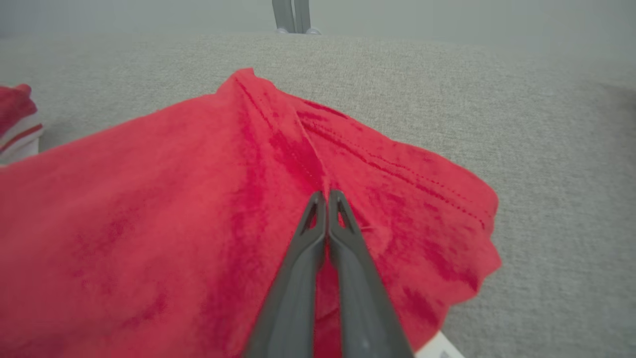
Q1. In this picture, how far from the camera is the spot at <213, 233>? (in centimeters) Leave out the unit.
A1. 11.0

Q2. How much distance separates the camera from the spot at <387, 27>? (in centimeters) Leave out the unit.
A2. 48.4

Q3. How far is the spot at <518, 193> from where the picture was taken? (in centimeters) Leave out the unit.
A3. 12.3

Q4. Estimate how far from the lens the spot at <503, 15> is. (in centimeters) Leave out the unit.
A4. 42.3

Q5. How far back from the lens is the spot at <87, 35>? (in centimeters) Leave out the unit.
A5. 27.6

